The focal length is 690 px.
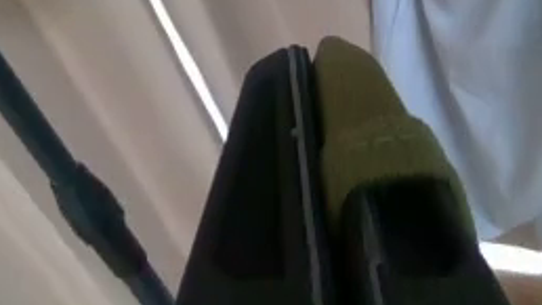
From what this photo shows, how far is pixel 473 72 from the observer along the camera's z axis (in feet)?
1.831

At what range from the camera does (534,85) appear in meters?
0.529

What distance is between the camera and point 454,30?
54.0cm

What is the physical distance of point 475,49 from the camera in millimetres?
538
